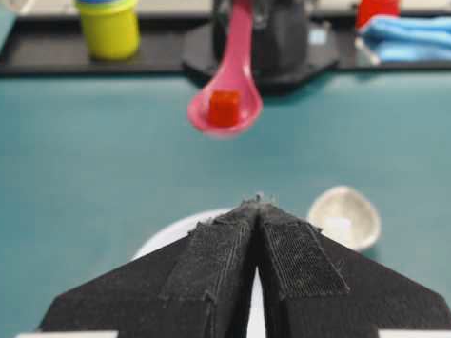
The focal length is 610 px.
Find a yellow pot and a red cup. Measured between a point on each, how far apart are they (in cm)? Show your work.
Yellow pot: at (107, 16), depth ≈ 78.8 cm
Red cup: at (379, 2), depth ≈ 87.3 cm
Difference in the image plane ≈ 37.4 cm
Depth difference = 87.3 - 78.8 = 8.5 cm
Straight-line distance = √(difference in the image plane² + depth difference²) = √(37.4² + 8.5²) = 38.4 cm
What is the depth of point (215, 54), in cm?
78.1
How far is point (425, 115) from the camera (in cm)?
71.2
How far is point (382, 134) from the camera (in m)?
0.682
